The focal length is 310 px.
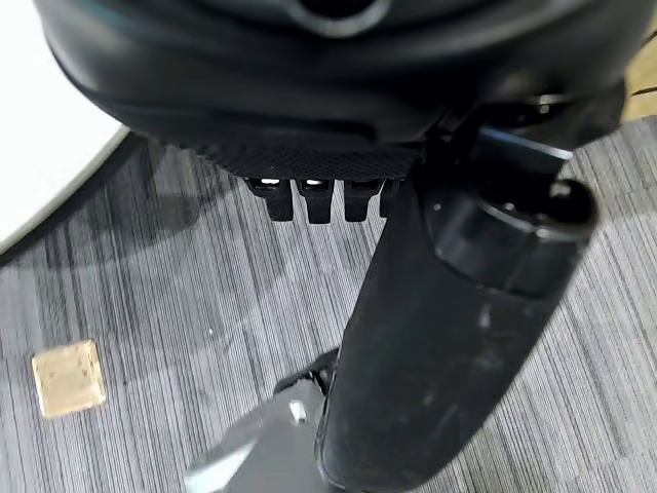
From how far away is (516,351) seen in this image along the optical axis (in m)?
0.050

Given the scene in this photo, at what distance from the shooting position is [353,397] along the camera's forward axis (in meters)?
0.066

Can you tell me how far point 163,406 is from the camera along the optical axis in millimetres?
580

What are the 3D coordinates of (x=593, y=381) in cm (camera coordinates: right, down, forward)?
(48.6, 23.9, 61.2)

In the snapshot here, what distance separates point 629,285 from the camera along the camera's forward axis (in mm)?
648

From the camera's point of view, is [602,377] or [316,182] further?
[602,377]

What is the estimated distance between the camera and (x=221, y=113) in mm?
52

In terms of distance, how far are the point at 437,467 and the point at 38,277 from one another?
824 millimetres

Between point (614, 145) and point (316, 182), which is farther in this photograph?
point (614, 145)

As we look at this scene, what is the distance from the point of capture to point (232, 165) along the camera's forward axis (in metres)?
0.074

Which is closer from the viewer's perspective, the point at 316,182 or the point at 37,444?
the point at 316,182

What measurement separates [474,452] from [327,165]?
2.237 ft

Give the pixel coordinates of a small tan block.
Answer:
[68,378]

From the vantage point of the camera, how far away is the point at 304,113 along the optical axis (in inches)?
2.02

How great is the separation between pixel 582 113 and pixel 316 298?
0.594 m

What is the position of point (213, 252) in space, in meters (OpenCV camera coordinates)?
(-0.269, -0.015, 0.632)

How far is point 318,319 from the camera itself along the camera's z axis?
2.030 ft

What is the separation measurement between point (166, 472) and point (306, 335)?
0.346m
